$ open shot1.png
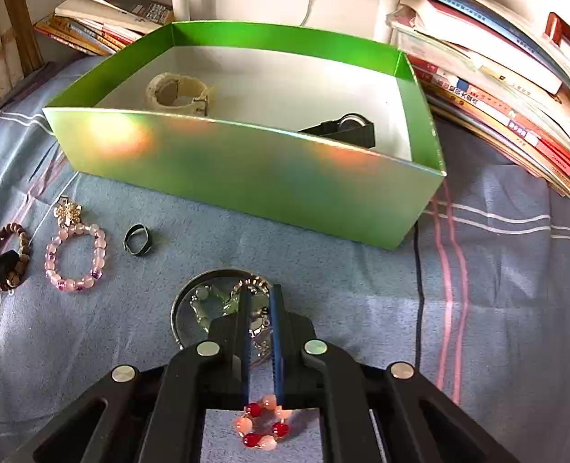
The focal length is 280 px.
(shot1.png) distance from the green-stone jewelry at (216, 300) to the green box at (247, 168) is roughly 75 mm
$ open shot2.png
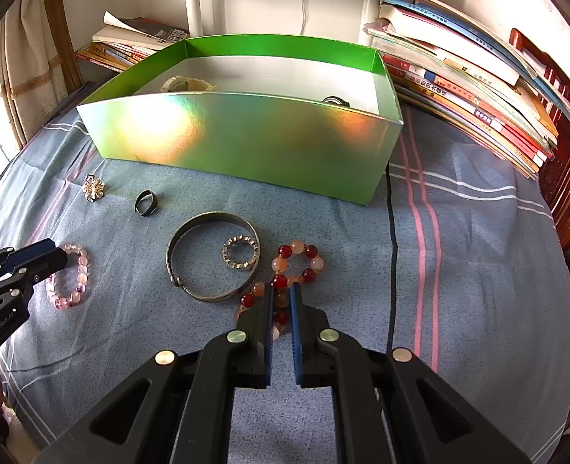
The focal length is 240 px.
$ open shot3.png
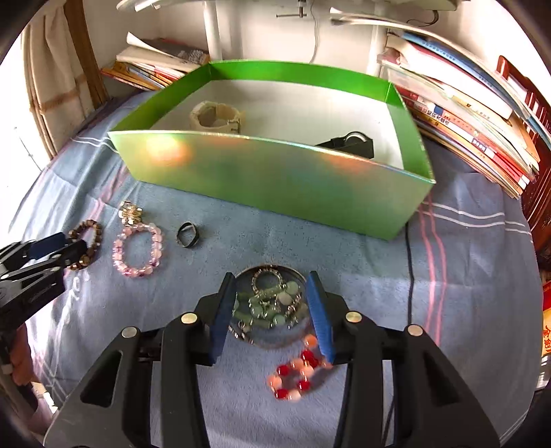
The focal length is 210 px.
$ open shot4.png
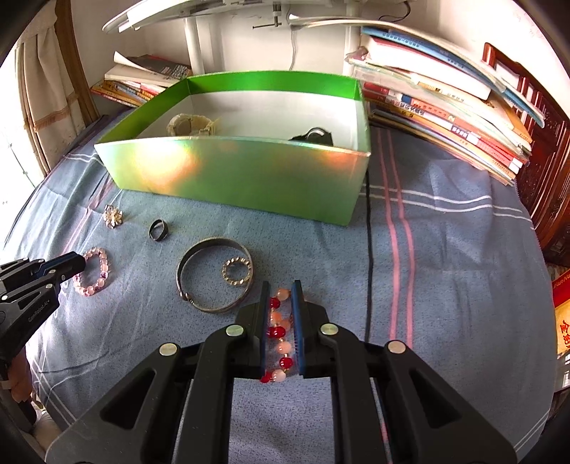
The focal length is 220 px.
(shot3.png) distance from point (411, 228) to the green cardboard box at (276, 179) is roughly 131 mm
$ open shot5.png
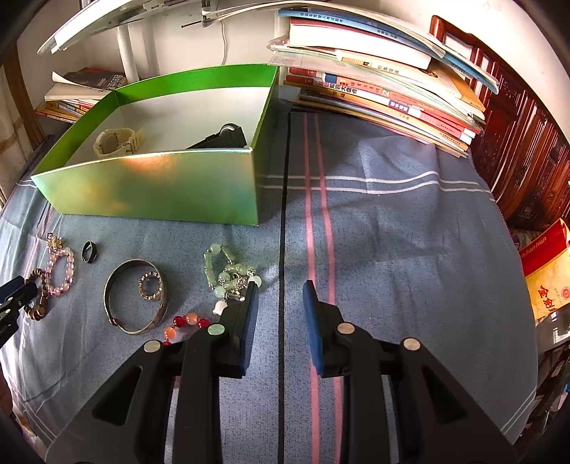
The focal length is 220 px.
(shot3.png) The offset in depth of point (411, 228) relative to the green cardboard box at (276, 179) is 23 mm.
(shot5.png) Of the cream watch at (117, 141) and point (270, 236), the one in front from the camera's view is point (270, 236).
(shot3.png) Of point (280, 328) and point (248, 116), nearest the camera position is point (280, 328).
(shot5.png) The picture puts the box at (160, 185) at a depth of 134 mm.
